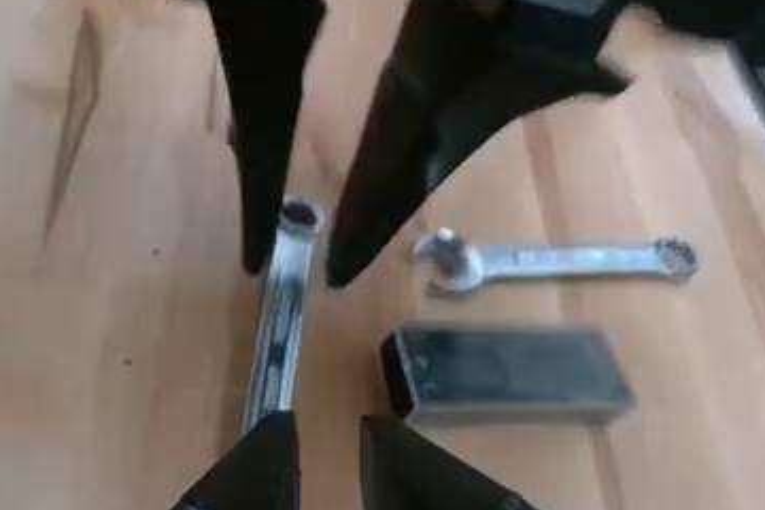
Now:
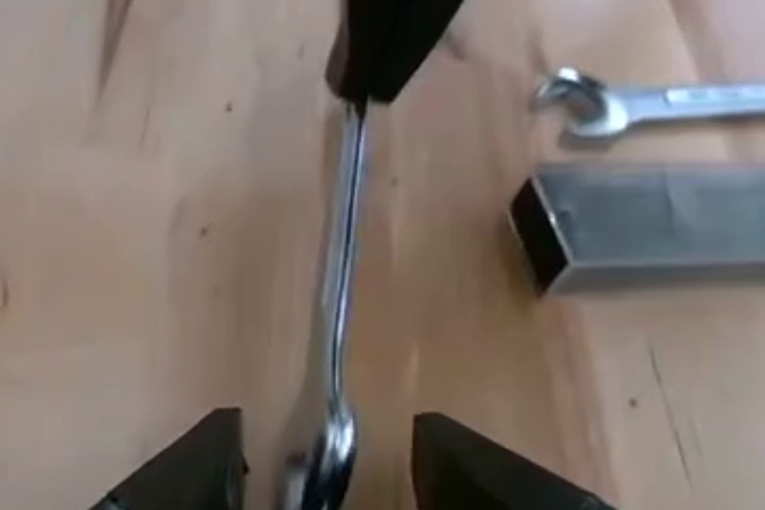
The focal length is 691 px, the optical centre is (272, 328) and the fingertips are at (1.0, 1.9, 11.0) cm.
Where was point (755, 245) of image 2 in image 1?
[565, 395]
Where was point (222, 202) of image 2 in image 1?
[143, 338]
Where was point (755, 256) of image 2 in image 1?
[564, 404]
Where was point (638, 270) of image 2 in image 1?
[471, 414]
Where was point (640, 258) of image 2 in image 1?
[473, 404]
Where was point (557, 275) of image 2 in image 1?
[407, 415]
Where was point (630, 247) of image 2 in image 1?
[465, 395]
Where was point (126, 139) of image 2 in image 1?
[67, 275]
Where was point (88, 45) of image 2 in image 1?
[40, 184]
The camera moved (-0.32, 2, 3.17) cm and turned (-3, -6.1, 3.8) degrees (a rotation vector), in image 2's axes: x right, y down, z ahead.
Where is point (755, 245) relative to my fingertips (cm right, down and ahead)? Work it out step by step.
Match in image 1: (565, 395)
Lens distortion: small
With the camera's turn undone = (565, 395) rotated by (3, 6.1, -3.8) degrees = (658, 338)
Shift in x = 658 - 755 = -97 px
Pixels from centre = 658 - 272 = 386 px
Depth = (focal length * move right - pixels from centre * move ahead) / shift = (691 * (-0.32) - 386 * 3.17) / (-97) = (-221.12 - 1223.62) / (-97) = -1444.74 / (-97) = 14.9 cm
Right of the camera ~ 10.6 cm
Down from the camera ~ -1.8 cm
From the fingertips = (right, down, depth) - fingertips = (10.6, -1.8, 14.9) - (1.0, 1.9, 11.0) = (9.6, -3.7, 3.9) cm
Between the fingers? no
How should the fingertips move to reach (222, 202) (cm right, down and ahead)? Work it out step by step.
Match in image 1: (143, 338)
Lens distortion: small
With the camera's turn undone = (143, 338) rotated by (3, 6.1, -3.8) degrees = (218, 308)
Shift in y = 308 - 202 = 106 px
Pixels from centre = 308 - 328 = -20 px
Depth = (focal length * move down - pixels from centre * move ahead) / shift = (691 * 2 - (-20) * 3.17) / 106 = (1382 - (-63.4)) / 106 = 1445.4 / 106 = 13.6 cm
Right of the camera = (x - centre x) * depth / focal length = (222 - 272) * 13.6 / 691 = -1.0 cm
Down from the camera = (y - centre y) * depth / focal length = (202 - 328) * 13.6 / 691 = -2.5 cm
From the fingertips = (right, down, depth) - fingertips = (-1.0, -2.5, 13.6) - (1.0, 1.9, 11.0) = (-2.0, -4.4, 2.6) cm
Between the fingers? no
